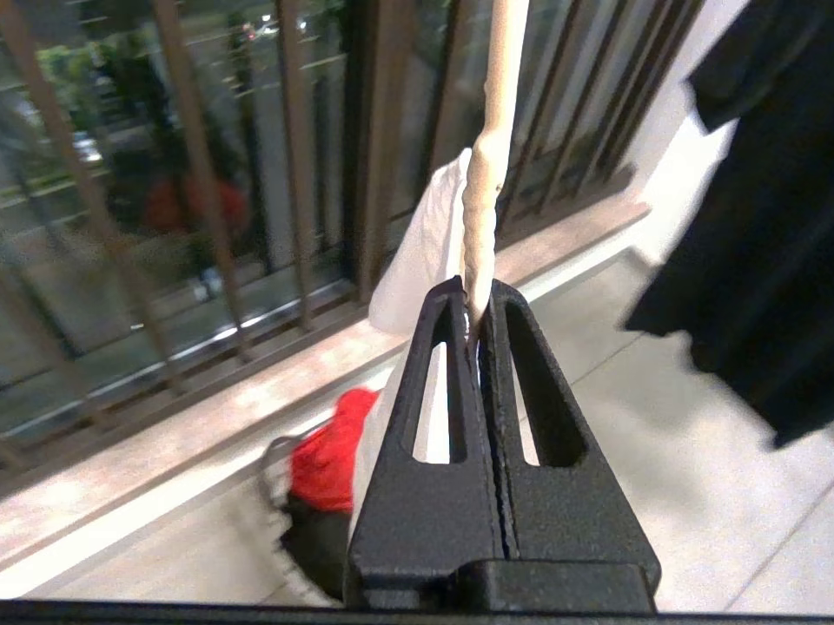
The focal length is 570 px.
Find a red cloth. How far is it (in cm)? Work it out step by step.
Position in the image: (323, 457)
Opposite edges: (315, 508), (340, 398)
Span in the image = sqrt((340 - 315)^2 + (508 - 398)^2) = 113 px
Physical span: about 19.1 cm
Distance = focal length * physical span / span in the image = 570 * 19.1 / 113 = 96.3 cm
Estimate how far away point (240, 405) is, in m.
1.10
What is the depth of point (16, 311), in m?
0.73
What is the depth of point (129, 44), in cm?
58.8
